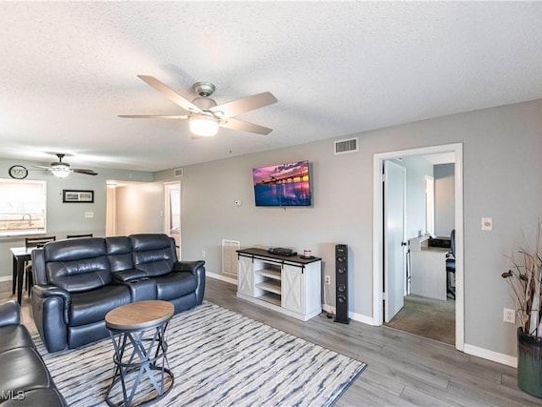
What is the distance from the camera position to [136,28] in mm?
1433

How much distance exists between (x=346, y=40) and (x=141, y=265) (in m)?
3.72

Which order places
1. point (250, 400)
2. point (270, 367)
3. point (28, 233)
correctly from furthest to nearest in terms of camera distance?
point (28, 233)
point (270, 367)
point (250, 400)

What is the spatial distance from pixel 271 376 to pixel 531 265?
2.48 metres

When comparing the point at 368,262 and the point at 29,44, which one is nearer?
the point at 29,44

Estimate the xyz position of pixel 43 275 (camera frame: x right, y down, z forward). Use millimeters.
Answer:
(-2636, 837, 3050)

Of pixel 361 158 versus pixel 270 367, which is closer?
pixel 270 367

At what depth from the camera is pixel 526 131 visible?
2508 millimetres

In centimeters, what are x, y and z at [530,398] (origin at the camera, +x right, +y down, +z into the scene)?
(197, 149, 211)

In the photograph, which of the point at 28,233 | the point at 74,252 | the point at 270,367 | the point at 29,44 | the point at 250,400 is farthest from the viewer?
the point at 28,233

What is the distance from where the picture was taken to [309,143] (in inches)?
160

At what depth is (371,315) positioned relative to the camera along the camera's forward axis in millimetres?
3433

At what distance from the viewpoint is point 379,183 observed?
11.2 ft

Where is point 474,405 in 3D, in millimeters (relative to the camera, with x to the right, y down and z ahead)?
(1500, 1488, 2031)

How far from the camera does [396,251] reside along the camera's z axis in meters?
3.85

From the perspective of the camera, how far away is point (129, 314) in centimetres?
217

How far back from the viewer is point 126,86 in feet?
7.00

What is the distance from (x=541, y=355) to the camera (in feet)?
6.95

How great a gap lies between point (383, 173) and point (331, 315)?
78.3 inches

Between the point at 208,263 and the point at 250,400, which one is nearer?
the point at 250,400

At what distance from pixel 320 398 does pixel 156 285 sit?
2.31m

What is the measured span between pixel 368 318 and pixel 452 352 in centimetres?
91

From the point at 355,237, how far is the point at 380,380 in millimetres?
1644
